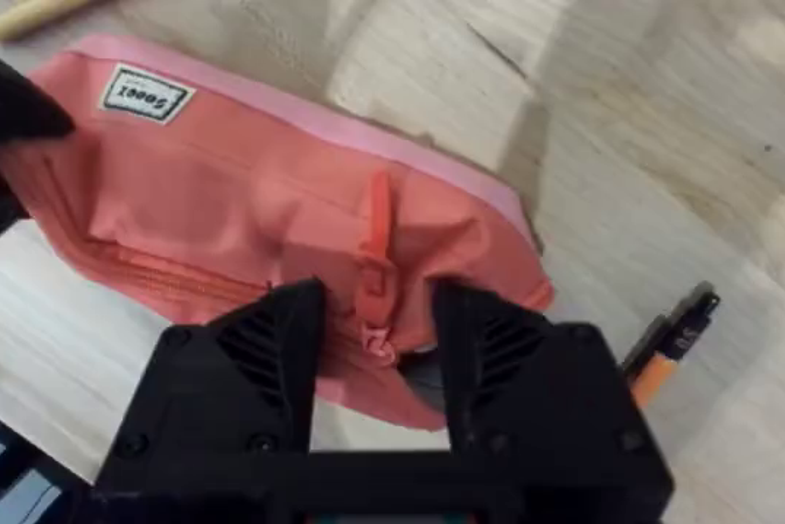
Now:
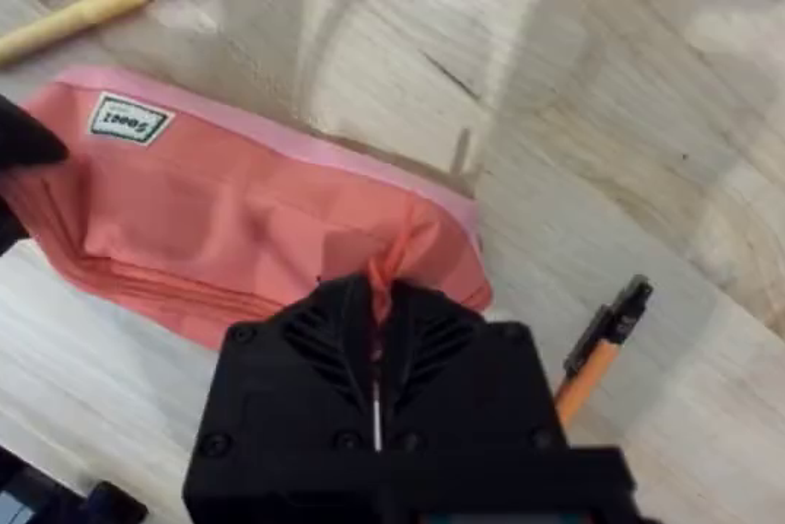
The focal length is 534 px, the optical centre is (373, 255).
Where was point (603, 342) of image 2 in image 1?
[658, 357]
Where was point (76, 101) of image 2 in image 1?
[89, 72]
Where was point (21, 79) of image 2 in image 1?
[35, 51]
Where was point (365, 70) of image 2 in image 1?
[401, 44]
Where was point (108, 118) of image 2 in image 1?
[124, 93]
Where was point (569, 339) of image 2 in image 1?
[618, 351]
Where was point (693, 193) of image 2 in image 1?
[775, 190]
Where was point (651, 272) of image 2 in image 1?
[718, 279]
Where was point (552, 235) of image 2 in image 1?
[605, 234]
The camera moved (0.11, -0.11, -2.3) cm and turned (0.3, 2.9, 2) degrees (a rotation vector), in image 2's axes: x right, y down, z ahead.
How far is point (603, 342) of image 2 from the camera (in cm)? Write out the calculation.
Match in image 1: (658, 357)
Lens distortion: small
With the camera's turn undone = (658, 357) rotated by (-0.3, -2.9, -2) degrees = (628, 348)
Shift in x = 628 - 603 = 25 px
Pixels from centre = 628 - 373 = 255 px
Depth = (focal length * move right - pixels from centre * move ahead) / shift = (534 * 0.11 - 255 * (-2.3)) / 25 = (58.74 - (-586.5)) / 25 = 645.24 / 25 = 25.8 cm
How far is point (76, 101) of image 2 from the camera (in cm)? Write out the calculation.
Match in image 1: (89, 72)
Lens distortion: small
With the camera's turn undone = (89, 72) rotated by (-0.3, -2.9, -2) degrees = (47, 81)
Shift in x = 47 - 76 = -29 px
Pixels from centre = 47 - 373 = -326 px
Depth = (focal length * move right - pixels from centre * move ahead) / shift = (534 * 0.11 - (-326) * (-2.3)) / (-29) = (58.74 - 749.8) / (-29) = -691.06 / (-29) = 23.8 cm
